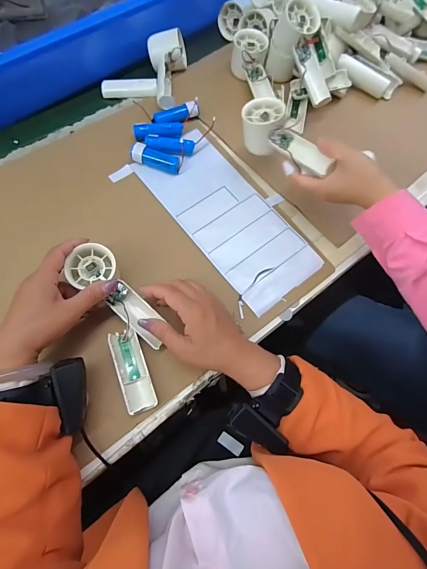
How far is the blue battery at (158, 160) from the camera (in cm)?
49.1
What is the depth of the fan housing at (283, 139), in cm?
43.7
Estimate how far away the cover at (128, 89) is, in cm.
55.2
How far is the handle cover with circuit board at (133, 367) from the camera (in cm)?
38.7
